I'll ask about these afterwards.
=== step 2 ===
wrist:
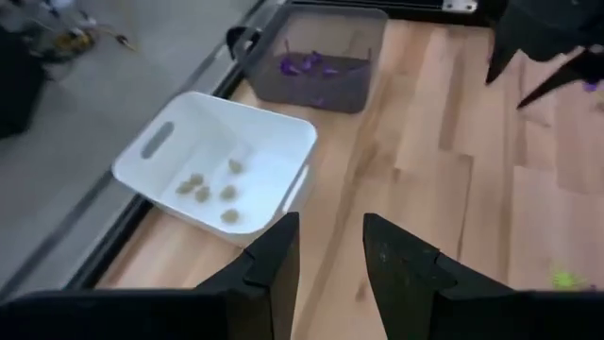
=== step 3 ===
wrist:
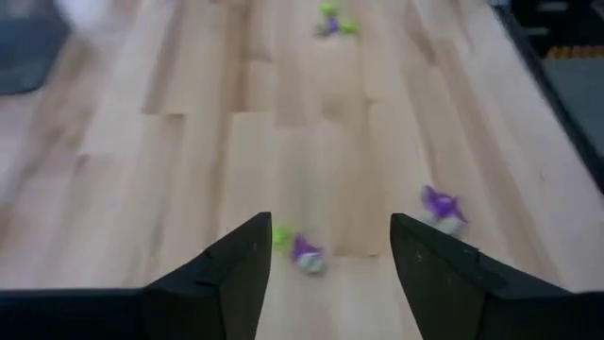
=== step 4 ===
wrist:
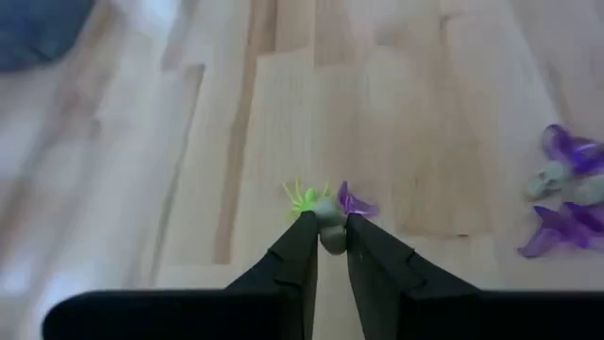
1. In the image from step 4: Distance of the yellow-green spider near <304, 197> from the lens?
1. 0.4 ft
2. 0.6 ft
2.
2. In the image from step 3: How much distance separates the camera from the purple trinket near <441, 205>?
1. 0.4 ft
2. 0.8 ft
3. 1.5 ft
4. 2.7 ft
2.
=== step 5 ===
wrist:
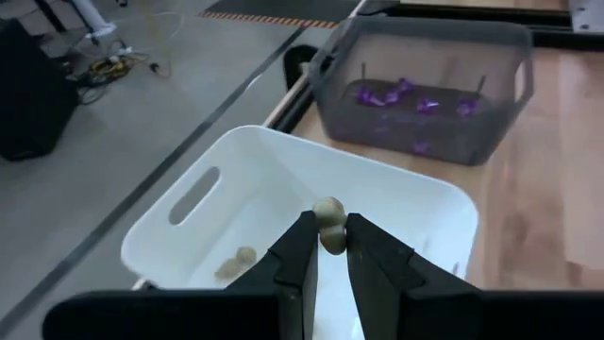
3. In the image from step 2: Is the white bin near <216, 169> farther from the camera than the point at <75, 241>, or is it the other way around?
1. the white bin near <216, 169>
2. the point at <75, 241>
2.
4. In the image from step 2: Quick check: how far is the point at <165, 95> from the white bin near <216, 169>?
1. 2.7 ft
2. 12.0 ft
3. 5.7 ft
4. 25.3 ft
3.
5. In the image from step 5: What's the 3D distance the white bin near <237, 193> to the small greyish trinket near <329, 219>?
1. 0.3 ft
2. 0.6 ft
2.
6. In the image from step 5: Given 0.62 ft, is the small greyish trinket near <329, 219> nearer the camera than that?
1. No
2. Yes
2.
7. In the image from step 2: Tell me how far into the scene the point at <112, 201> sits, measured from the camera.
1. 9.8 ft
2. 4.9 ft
2.
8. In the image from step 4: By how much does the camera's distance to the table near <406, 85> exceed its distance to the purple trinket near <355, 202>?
0.1 ft
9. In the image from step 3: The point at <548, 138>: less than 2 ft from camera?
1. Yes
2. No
1.
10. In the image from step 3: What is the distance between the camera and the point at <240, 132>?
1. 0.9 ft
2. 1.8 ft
1.
